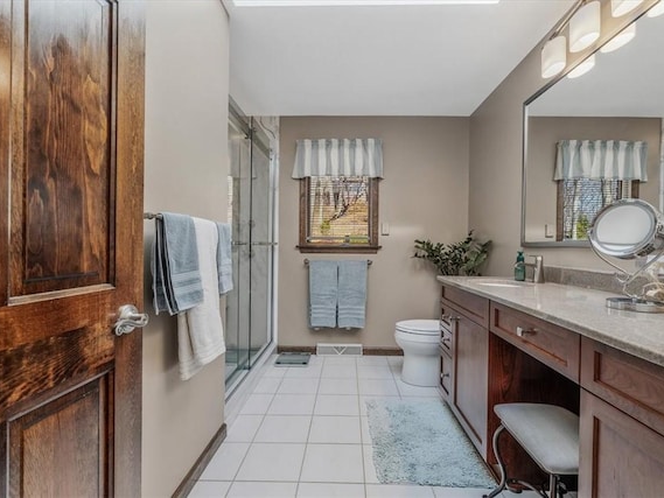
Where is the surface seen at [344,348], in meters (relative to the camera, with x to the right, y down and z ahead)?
(0.13, 0.96, 3.17)

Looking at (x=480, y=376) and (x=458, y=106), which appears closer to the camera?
(x=480, y=376)

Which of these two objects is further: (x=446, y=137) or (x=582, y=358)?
(x=446, y=137)

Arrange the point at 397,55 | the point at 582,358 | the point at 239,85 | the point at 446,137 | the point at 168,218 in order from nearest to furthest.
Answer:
the point at 582,358 < the point at 168,218 < the point at 397,55 < the point at 239,85 < the point at 446,137

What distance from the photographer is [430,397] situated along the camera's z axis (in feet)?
7.58

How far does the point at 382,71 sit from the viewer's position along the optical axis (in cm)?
232

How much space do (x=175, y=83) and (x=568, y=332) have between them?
1.60 meters

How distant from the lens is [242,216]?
2.62 meters

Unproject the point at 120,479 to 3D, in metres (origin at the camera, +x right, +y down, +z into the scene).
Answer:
(-0.53, 0.58, 0.84)

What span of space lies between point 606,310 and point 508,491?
0.97 meters

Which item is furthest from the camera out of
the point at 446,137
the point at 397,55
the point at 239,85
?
the point at 446,137

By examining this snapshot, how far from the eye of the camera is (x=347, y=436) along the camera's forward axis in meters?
1.83

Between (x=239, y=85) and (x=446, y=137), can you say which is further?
(x=446, y=137)

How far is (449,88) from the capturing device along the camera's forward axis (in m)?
2.55

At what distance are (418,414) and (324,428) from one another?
60 centimetres

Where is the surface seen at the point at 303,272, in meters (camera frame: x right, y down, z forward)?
(-0.27, 0.23, 3.22)

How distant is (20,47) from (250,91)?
2287mm

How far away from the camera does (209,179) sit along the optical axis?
158 cm

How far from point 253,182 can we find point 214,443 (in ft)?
6.44

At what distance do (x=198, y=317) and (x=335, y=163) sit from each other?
7.19 feet

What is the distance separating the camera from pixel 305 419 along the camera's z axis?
2.03 meters

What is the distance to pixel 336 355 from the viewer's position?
3171 mm

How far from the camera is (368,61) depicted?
7.21 feet
